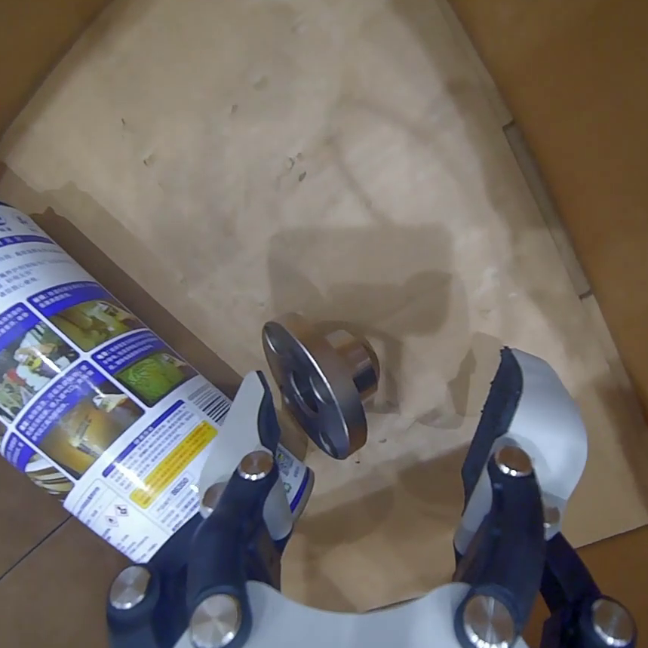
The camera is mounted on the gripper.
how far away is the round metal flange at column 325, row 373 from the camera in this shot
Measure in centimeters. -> Estimated at 10.4 cm.
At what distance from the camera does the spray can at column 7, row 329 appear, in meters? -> Its depth is about 0.099 m.
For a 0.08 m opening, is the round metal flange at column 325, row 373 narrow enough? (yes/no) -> Yes.
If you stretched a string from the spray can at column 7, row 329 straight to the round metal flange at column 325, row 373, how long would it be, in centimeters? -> It's about 9.3 cm.
